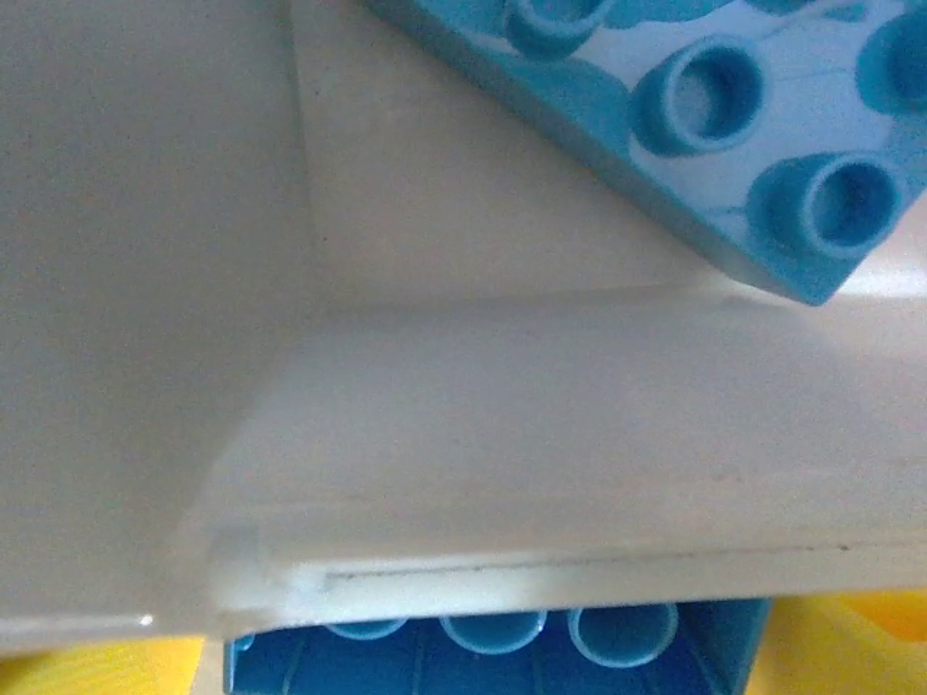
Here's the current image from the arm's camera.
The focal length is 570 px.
**What's the straight-line gap from fingertip to the blue lego located at [493, 649]?
A) 0.016 meters
B) 0.028 meters**
B) 0.028 meters

